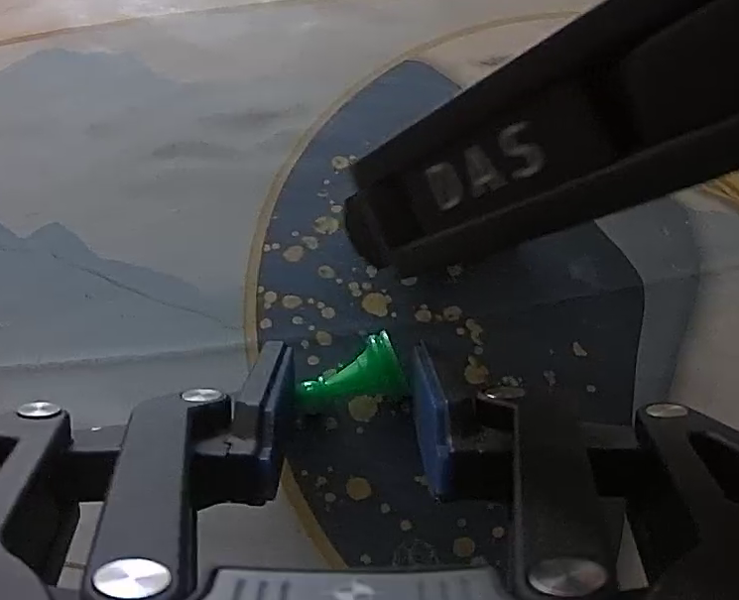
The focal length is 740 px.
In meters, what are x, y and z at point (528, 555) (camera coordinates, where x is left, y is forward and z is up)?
(-0.016, 0.070, -0.026)

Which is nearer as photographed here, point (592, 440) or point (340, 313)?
point (592, 440)

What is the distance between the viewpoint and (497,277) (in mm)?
190

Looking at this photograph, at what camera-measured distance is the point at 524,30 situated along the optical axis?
252mm

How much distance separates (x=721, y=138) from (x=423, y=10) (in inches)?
8.49

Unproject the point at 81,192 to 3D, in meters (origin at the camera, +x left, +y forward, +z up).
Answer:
(0.085, 0.205, 0.030)

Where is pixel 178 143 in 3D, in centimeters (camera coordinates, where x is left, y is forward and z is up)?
(5.8, 21.7, 4.7)

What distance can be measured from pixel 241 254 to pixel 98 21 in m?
0.128

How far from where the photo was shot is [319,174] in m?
0.211

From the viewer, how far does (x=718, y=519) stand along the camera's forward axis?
7.3 cm

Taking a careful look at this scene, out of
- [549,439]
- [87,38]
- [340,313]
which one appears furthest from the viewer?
[87,38]

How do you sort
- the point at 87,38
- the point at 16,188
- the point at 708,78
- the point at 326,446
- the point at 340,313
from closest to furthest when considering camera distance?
the point at 708,78 → the point at 326,446 → the point at 340,313 → the point at 16,188 → the point at 87,38

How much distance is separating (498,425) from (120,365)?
0.325ft

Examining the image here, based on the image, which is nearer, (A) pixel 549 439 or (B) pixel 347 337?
(A) pixel 549 439

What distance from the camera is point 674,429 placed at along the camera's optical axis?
0.101 meters

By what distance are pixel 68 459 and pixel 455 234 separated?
2.50 inches

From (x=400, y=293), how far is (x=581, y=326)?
4.7 cm

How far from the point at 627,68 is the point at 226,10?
0.223 metres

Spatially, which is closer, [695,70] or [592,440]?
[695,70]

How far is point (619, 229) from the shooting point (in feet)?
0.659

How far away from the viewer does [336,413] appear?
0.551 feet

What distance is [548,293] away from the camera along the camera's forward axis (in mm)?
188

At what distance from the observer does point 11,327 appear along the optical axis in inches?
7.05
